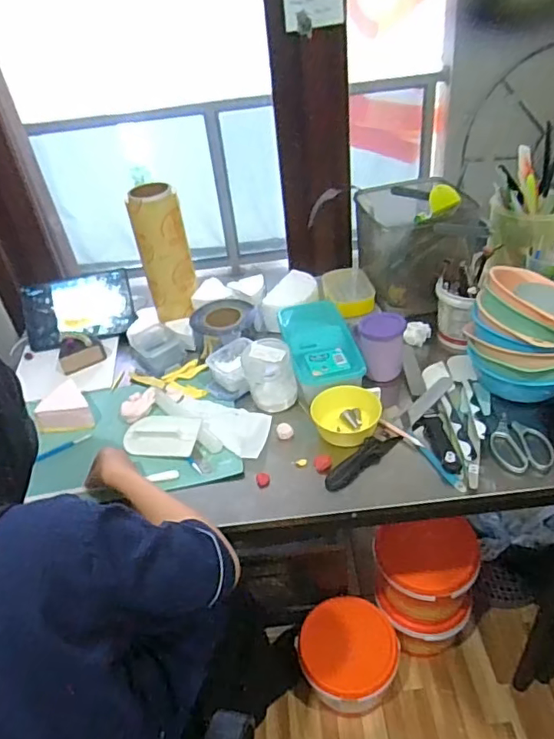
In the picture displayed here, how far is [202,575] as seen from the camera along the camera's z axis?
0.665 meters

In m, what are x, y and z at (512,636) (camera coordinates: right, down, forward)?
(0.568, 0.644, 1.313)

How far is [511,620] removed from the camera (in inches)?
51.91

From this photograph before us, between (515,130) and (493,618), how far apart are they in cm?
194.7

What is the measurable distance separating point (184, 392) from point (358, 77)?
201.0 cm

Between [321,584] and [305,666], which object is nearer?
[305,666]

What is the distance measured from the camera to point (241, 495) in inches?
33.72

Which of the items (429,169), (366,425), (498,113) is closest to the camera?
(366,425)

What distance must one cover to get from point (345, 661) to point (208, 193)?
2.151 metres

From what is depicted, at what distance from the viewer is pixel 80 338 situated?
1108 millimetres

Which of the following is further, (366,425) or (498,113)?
(498,113)

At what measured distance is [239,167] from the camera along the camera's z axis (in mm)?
2547

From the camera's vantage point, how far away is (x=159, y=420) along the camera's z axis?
963mm

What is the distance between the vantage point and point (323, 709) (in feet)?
4.090

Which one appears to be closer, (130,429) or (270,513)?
(270,513)

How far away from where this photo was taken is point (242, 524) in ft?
2.683

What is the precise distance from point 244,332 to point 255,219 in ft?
5.601

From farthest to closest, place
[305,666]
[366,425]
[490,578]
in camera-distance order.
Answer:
[490,578] → [305,666] → [366,425]

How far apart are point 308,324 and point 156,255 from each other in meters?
0.336

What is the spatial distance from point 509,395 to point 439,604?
50.6 centimetres

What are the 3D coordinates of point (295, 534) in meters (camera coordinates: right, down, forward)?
(0.042, 0.383, 1.263)

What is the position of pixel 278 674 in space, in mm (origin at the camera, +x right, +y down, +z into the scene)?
(3, 717, 1277)

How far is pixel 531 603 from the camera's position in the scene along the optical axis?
1276 mm
